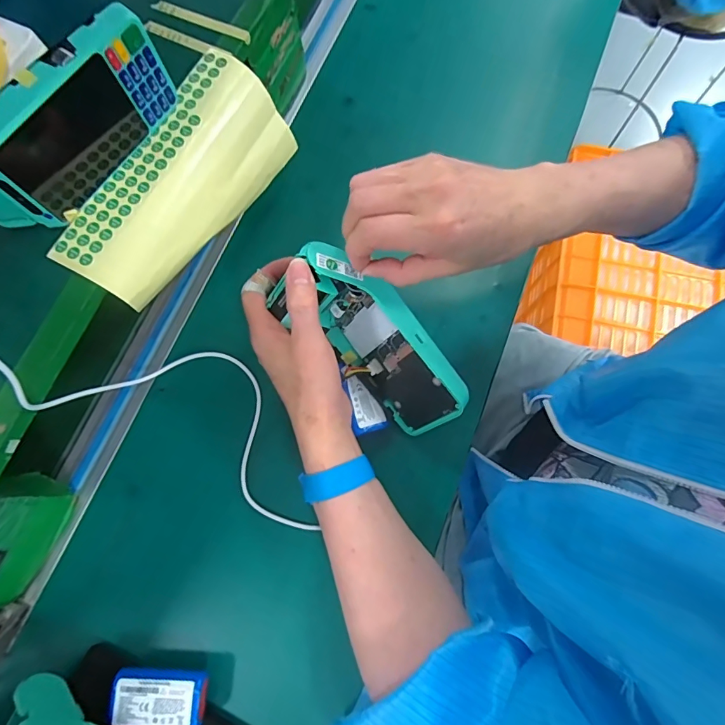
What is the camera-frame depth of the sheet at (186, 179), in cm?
37.2
